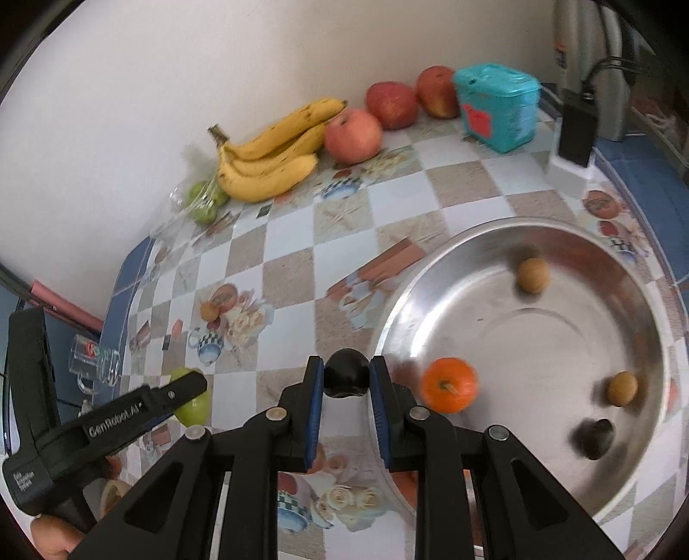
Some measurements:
**Depth reading at the spot at pixel (x=563, y=247)? Tell me briefly.**
Roughly 5.8 inches from the viewpoint.

**From this vantage point, how far off is the steel tray at (x=553, y=409)? Tell me briefly.**
Roughly 5.0 inches from the viewpoint.

**What's the distance to the spot at pixel (x=497, y=177) from the camera position? Tell me briefly.**
Estimated at 8.5 inches.

**What's the spatial distance between the spot at pixel (x=497, y=177) and the steel tray at (x=553, y=409)? Tell me briefly.**
Best guess: 8.6 inches.

**I'd like to know the distance between the spot at pixel (x=283, y=291) and the spot at pixel (x=384, y=206). Tell me briefly.**
Around 5.3 inches, point to point.

**Tell me the distance from the viewpoint to the spot at pixel (x=212, y=206). Answer in a sentence.**
The camera is 14.9 inches from the spot at pixel (x=212, y=206).

**distance from camera to the spot at pixel (x=283, y=291)? Tell me briefly.**
Somewhere near 10.4 inches.

**If you measured straight from the spot at pixel (x=563, y=247) to the spot at pixel (x=262, y=299) with a ruler, what would you get? Tell me briefly.**
Around 11.3 inches, point to point.

